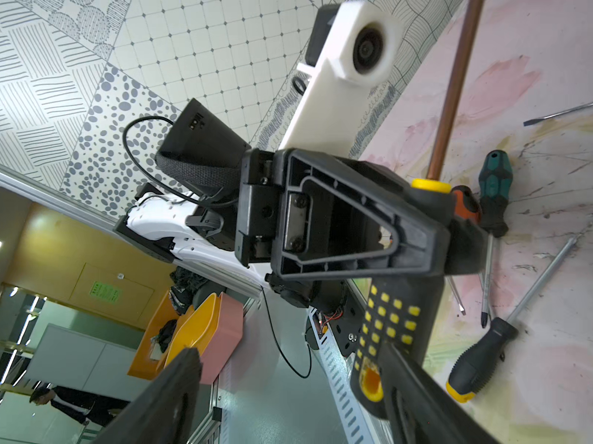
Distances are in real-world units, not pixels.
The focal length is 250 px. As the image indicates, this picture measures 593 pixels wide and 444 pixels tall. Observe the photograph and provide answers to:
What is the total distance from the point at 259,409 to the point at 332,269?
0.557 m

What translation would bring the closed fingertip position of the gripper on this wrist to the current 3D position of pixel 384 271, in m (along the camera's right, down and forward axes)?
(0.037, -0.031, 0.003)

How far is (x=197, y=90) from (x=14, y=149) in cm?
43.6

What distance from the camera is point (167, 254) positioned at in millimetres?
442

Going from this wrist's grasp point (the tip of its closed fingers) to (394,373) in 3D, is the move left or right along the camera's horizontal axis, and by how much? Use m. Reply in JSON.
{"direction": "right", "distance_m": 0.036}

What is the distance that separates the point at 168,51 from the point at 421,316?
0.670 metres

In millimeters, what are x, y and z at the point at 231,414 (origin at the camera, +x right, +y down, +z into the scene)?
(-164, 451, 626)

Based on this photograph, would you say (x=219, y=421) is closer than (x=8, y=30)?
No

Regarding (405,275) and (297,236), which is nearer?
(405,275)

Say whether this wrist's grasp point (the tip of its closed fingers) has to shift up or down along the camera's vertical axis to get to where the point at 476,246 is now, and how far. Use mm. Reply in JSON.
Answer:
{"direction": "up", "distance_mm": 40}

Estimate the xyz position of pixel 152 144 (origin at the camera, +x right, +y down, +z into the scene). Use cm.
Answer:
(-35.6, -18.0, 59.7)

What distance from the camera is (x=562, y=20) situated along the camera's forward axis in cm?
35.8

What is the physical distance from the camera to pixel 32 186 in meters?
0.571

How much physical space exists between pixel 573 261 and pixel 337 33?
0.298 meters

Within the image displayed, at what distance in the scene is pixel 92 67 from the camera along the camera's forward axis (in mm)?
513

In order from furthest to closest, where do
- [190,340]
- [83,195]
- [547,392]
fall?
1. [190,340]
2. [83,195]
3. [547,392]

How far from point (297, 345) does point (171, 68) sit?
637 mm

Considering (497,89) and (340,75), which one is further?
(497,89)

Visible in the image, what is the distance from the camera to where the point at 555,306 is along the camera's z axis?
24.5 centimetres

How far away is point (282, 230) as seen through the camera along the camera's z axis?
0.139 m

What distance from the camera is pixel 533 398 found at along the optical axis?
0.231 metres

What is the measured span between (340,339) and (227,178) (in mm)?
347

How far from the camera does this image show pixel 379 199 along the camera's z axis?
0.101 meters

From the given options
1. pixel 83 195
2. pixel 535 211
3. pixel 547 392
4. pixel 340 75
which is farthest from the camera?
pixel 83 195

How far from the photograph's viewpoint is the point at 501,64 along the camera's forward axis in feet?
1.355

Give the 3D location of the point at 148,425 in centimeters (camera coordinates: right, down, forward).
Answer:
(-3.8, 4.8, 6.2)

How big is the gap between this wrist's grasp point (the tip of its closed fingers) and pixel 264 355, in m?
0.590
